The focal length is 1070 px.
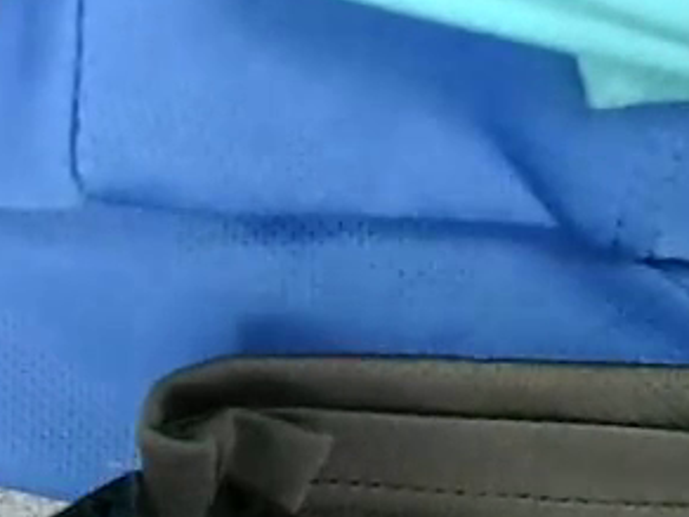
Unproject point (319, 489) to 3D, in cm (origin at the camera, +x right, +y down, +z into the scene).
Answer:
(-0.3, 2.9, 13.3)

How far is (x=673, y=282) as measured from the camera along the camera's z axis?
0.448ft

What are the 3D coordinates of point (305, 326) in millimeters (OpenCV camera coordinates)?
(-5, 8, 134)

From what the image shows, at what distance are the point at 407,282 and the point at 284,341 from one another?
0.66 inches

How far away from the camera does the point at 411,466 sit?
134 mm

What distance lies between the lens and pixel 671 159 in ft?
0.42

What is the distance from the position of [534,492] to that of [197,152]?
6.0 cm

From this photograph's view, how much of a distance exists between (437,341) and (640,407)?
0.087 ft

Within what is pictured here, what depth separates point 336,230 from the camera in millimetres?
130

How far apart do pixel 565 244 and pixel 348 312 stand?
0.089 feet

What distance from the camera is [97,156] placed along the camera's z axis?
11.9 centimetres

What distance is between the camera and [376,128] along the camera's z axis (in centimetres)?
12.4

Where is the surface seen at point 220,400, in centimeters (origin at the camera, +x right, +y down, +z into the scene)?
(-1.5, 1.7, 12.7)

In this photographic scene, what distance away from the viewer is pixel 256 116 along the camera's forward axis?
121mm

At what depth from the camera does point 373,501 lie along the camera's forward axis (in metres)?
0.14

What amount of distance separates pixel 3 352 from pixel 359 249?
0.152 feet

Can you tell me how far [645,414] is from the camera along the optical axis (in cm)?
13.8
